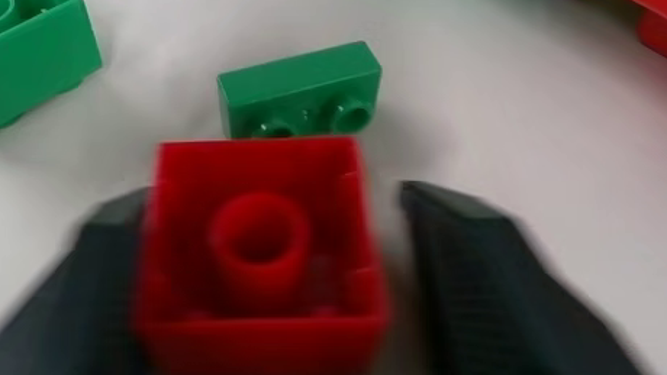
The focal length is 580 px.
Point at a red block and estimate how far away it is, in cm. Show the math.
Pixel: (261, 287)
Endpoints: (141, 259), (377, 259)
Size in the image = 377 - 141 = 236 px
Actual size: about 3.4 cm
Depth = focal length * actual size / size in the image = 580 * 3.4 / 236 = 8.4 cm
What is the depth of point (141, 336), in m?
0.078
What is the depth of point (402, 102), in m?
0.132
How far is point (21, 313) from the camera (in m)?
0.072
